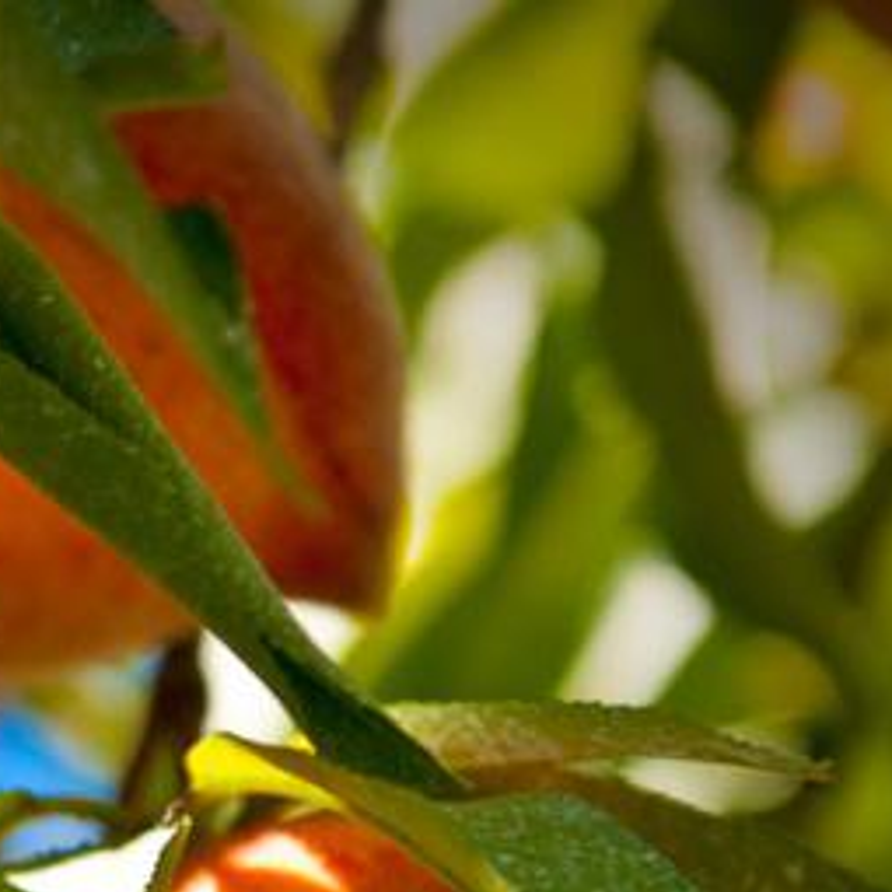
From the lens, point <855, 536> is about 70.8 cm away.
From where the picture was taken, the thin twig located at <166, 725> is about 53.6 cm away.
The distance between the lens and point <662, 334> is 64.0 cm.
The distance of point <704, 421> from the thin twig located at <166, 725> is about 12.8 cm.
